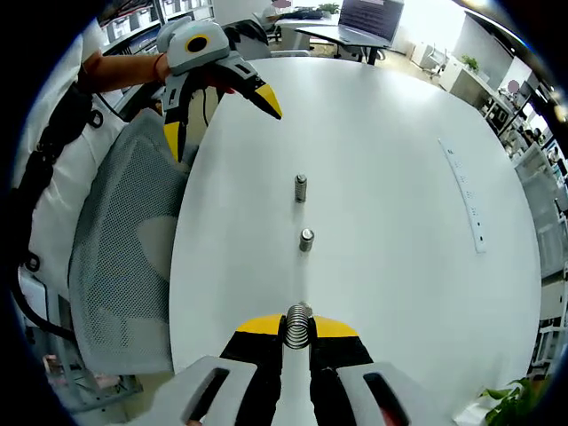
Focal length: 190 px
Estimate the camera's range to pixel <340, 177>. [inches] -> About 11.7 inches
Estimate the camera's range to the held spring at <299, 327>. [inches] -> About 3.9 inches
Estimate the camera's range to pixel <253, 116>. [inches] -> About 14.0 inches
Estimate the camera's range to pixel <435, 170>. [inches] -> About 12.1 inches
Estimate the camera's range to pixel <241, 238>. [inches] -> About 10.5 inches
